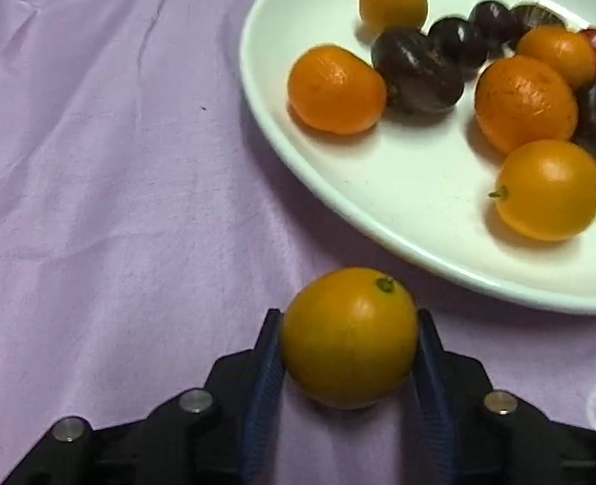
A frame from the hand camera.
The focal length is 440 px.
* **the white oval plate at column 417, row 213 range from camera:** 151 mm.
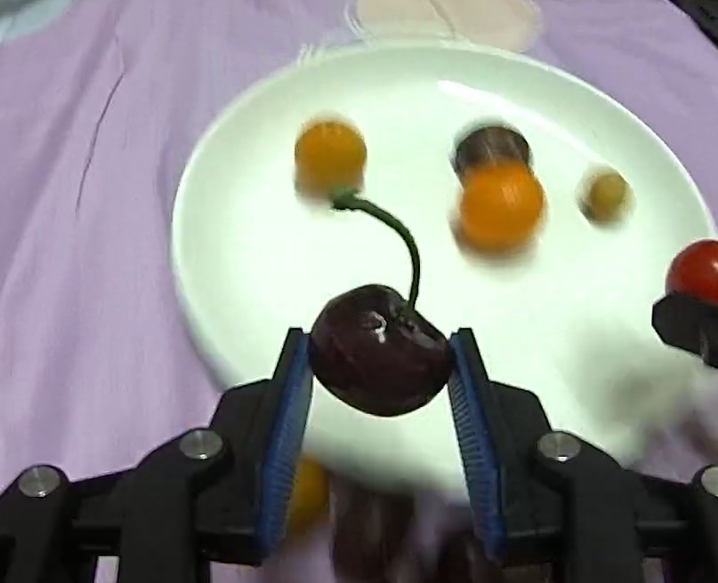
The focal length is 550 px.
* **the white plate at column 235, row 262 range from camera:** 235 mm.
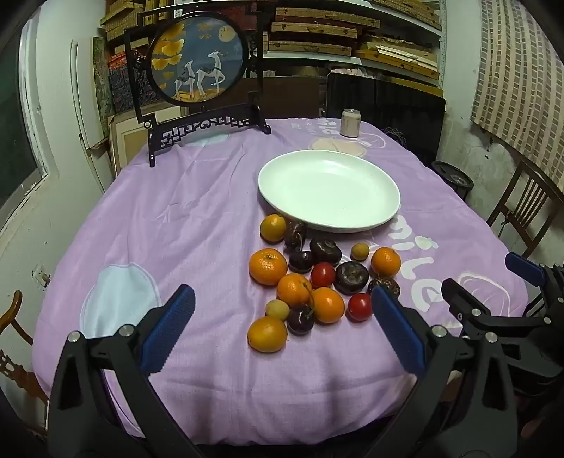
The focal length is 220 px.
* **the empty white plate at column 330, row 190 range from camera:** 397 mm.
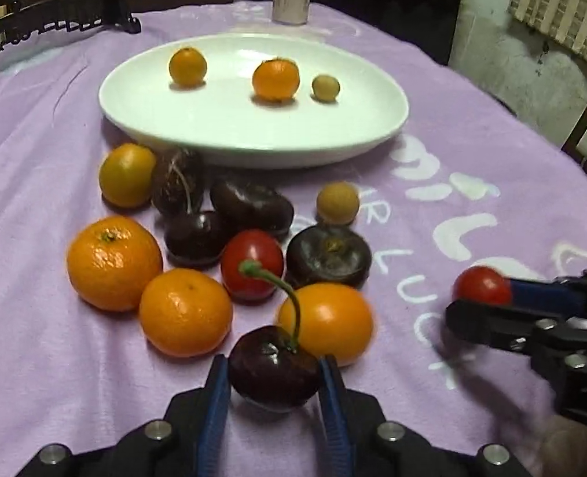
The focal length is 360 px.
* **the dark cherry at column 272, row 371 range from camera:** 106 mm.
